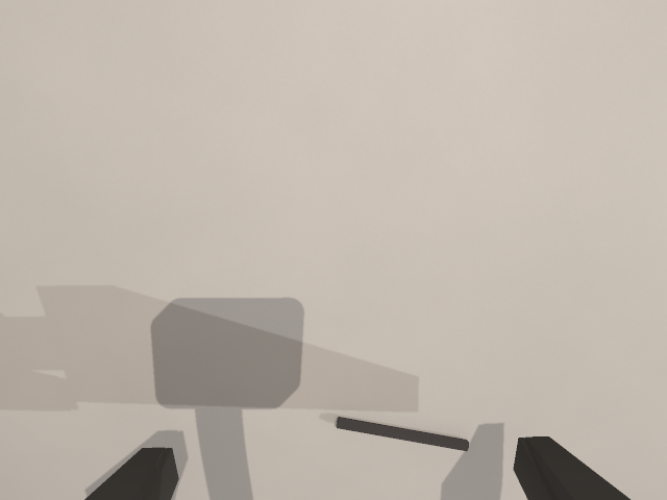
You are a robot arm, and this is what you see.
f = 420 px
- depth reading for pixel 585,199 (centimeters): 12
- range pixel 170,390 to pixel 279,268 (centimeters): 6
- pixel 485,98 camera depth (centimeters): 11
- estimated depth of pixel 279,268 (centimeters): 13
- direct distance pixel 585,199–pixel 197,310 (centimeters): 12
